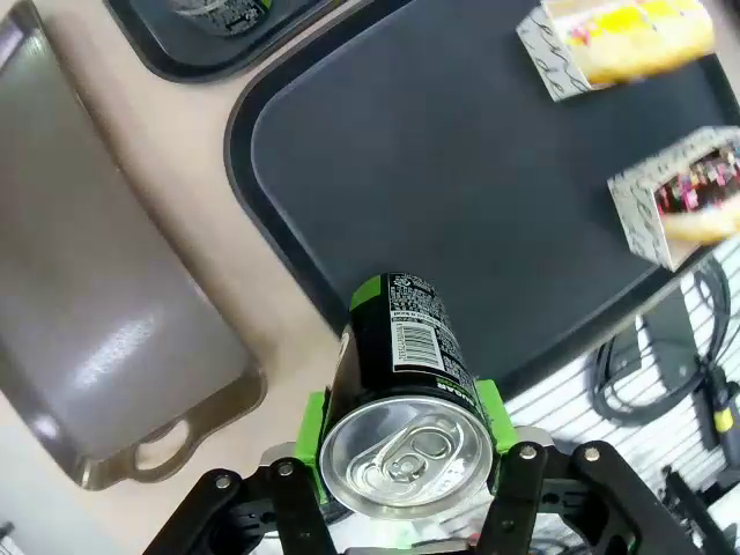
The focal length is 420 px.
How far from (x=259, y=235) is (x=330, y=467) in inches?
6.94

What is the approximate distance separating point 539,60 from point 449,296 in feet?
0.527

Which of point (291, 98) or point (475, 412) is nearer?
point (475, 412)

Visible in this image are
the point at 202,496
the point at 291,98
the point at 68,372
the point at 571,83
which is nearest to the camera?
the point at 202,496

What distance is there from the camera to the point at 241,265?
27.0cm

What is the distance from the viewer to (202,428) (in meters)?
0.290

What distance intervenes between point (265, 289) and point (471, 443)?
0.626 feet

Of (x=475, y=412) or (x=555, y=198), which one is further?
(x=555, y=198)

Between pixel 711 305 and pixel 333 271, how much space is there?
1.613 ft

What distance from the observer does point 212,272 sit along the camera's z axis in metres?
0.273

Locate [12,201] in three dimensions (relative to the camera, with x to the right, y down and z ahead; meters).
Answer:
(-0.307, -0.070, 0.259)

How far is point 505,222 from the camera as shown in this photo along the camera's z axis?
252 mm

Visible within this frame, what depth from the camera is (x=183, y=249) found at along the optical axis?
0.881 ft

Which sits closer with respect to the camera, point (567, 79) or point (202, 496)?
point (202, 496)

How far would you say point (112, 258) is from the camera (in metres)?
0.270

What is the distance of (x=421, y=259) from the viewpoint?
10.31 inches

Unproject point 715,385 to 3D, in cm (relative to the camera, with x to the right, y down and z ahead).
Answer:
(47.1, 13.9, 42.0)

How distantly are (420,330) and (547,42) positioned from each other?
0.171 meters

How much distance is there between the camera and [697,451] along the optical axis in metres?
0.487

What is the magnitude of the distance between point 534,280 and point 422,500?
181 mm

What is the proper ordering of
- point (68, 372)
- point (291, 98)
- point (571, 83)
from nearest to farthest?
1. point (571, 83)
2. point (291, 98)
3. point (68, 372)

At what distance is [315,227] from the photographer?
25.9cm

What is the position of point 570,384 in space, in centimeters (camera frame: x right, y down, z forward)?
(24.1, 12.1, 45.5)
